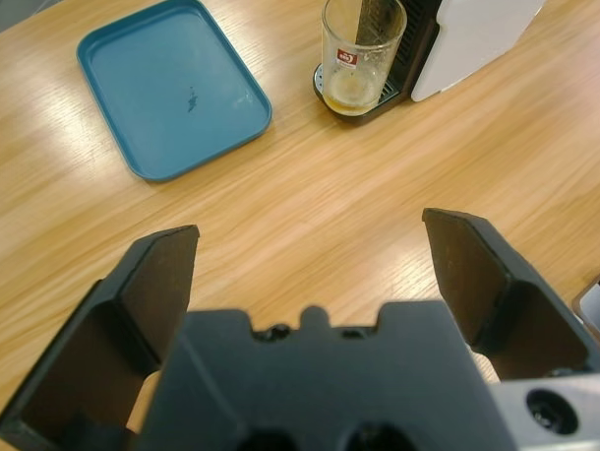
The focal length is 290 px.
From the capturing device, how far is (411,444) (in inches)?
1.42

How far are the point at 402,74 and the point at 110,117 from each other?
334 mm

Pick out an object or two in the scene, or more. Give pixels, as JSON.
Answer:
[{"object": "glass cup", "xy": [362, 53]}]

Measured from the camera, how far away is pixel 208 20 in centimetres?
39.8

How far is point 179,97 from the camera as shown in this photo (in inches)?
14.31

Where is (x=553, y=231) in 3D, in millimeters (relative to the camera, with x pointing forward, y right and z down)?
(310, 276, 7)

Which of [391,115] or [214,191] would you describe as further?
[391,115]

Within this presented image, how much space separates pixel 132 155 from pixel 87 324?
0.320 m

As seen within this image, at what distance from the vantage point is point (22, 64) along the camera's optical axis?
1.259ft

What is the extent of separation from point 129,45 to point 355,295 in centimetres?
41.7

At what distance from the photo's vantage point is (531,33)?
40.4cm

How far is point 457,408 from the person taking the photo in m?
0.039

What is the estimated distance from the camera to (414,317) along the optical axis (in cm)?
5.3

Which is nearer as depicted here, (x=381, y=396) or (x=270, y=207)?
(x=381, y=396)

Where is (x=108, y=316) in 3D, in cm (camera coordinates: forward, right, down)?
(7.2, -4.8, 2.3)

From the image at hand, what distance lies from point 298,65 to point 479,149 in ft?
0.794

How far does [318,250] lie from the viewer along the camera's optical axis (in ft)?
0.999
